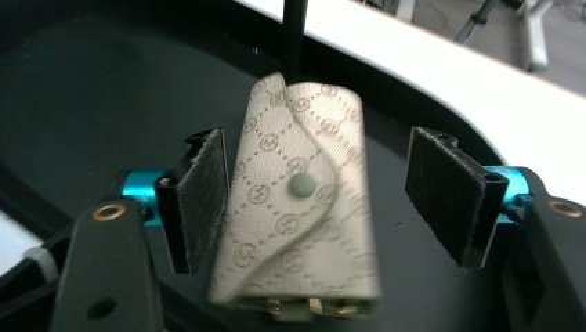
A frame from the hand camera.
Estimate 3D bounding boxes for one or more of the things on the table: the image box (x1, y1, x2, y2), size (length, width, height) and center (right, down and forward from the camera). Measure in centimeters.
- beige patterned wallet: [210, 73, 380, 321]; [10.1, 5.7, 3.6]; [0.1, 1.1, 13.3] cm

